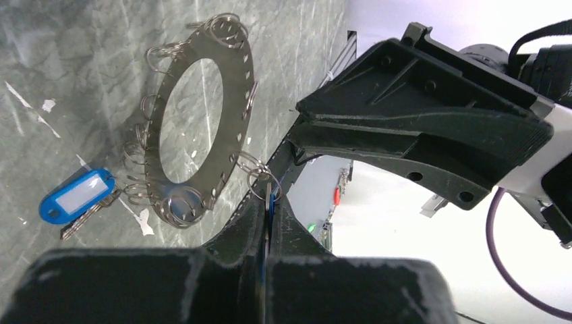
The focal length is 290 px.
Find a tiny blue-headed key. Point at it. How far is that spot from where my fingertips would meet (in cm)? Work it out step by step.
Where the fingertips would meet: at (273, 198), depth ≈ 14.9 cm
Tiny blue-headed key: at (68, 202), depth ≈ 20.1 cm
Forward = object depth − fingertip depth = 20.1 − 14.9 = 5.2 cm
Right of the fingertips ≈ -14.5 cm
Down from the fingertips ≈ 1.0 cm
Straight-line distance = √(forward² + right² + down²) = √(5.2² + (-14.5)² + 1.0²) = 15.4 cm
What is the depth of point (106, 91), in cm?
20.9
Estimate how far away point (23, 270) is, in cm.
19.0
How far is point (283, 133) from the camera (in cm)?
50.0
